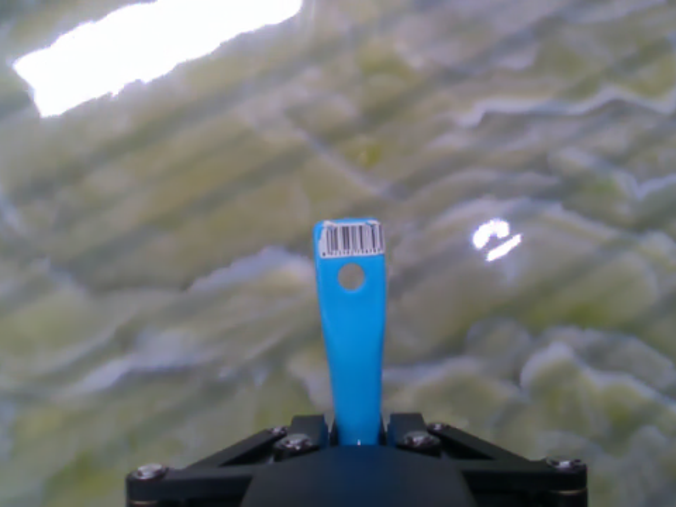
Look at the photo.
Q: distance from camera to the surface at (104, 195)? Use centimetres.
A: 29.4
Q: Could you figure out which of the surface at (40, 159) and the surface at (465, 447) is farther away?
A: surface at (40, 159)
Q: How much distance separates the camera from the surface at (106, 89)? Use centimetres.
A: 29.9
